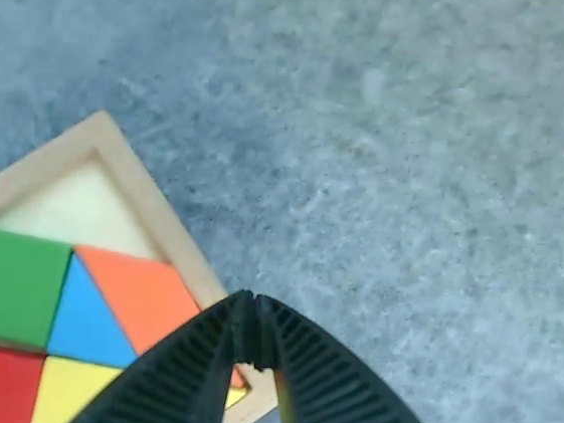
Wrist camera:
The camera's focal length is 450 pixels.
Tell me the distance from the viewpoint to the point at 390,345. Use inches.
It's about 6.6in away.
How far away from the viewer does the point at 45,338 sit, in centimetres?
Around 15.1cm.
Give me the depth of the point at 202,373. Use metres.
Depth: 0.094m.
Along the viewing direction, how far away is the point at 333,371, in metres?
I'd estimate 0.095m.
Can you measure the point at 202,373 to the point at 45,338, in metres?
Close to 0.085m.
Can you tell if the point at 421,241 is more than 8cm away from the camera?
Yep.
